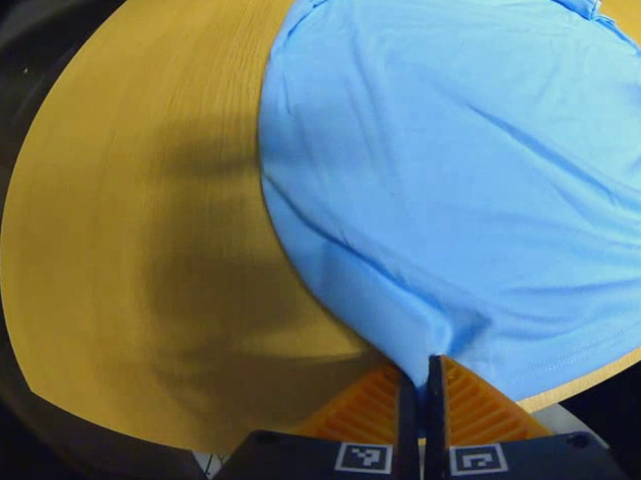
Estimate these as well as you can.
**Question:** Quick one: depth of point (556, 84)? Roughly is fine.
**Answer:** The depth is 7 inches.

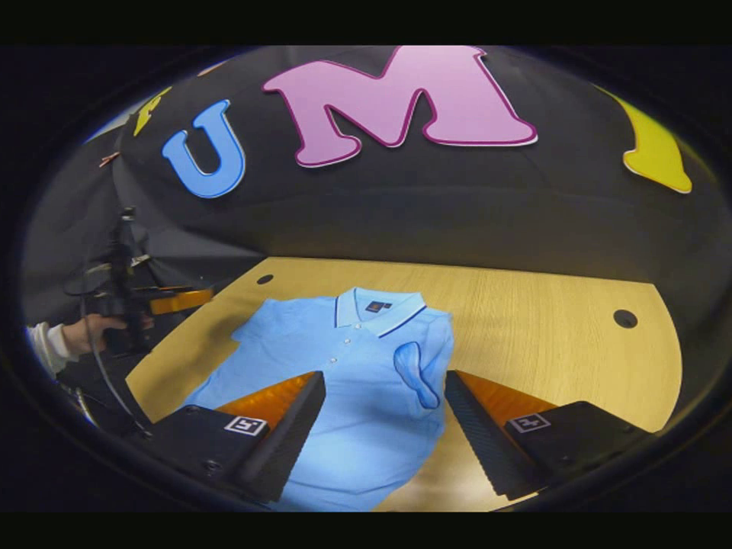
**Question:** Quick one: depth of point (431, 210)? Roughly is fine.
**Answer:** The depth is 17 inches.

